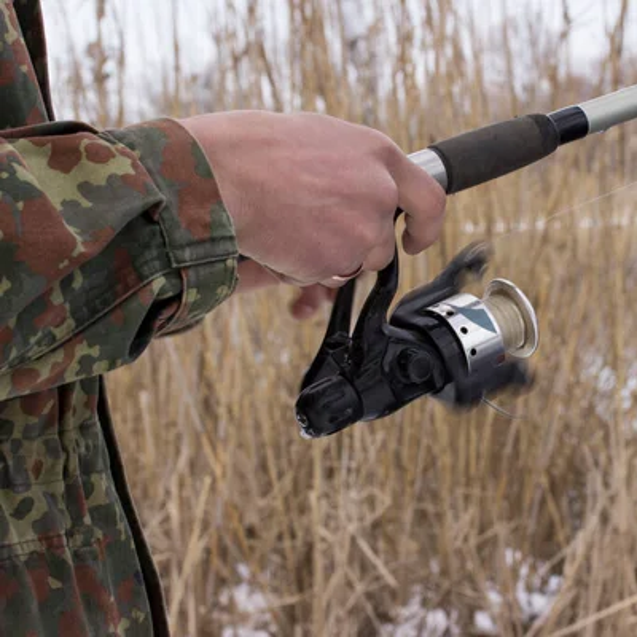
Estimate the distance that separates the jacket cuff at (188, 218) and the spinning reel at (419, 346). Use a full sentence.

A straight line from the jacket cuff at (188, 218) to the spinning reel at (419, 346) would be 0.164 metres long.

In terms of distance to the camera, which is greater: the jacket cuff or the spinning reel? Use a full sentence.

For the jacket cuff versus the spinning reel, the deeper object is the spinning reel.

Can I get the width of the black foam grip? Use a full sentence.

The black foam grip is roughly 0.026 metres across.

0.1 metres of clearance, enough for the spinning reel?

yes

